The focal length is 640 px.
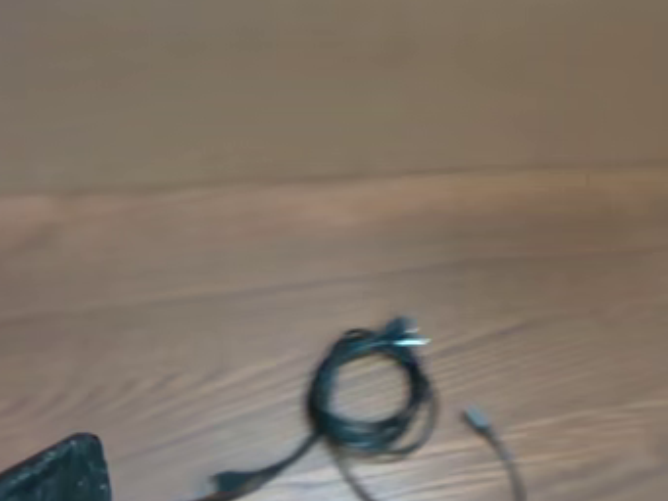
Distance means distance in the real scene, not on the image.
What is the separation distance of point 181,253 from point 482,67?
417mm

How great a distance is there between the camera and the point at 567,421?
64.4 centimetres

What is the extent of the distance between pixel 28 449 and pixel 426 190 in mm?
536

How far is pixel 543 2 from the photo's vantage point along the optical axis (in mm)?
709

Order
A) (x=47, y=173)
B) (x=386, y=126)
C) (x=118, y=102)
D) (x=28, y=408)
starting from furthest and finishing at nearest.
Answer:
(x=386, y=126) → (x=47, y=173) → (x=118, y=102) → (x=28, y=408)

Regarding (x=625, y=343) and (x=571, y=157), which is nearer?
(x=625, y=343)

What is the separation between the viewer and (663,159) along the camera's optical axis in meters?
0.990

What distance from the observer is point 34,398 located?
589 mm

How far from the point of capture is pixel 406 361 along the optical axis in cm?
66.0

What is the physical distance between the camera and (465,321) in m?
0.713

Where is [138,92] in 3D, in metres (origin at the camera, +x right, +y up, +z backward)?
(-0.201, 0.164, -0.684)

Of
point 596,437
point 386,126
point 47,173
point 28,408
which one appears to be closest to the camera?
point 28,408

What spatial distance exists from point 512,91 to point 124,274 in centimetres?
51.6

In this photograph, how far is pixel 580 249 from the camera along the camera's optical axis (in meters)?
0.821

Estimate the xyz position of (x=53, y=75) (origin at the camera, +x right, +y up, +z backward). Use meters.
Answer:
(-0.270, 0.171, -0.649)

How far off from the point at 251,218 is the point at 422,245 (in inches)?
8.20

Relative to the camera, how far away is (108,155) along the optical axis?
0.736 meters

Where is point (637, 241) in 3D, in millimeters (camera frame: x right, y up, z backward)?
(425, 12, -849)

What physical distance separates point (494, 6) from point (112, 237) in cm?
49.5

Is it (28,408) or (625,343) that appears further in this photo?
(625,343)

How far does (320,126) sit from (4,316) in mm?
388

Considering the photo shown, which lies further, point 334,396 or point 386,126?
point 386,126

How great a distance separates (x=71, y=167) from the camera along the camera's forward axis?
73.6 cm
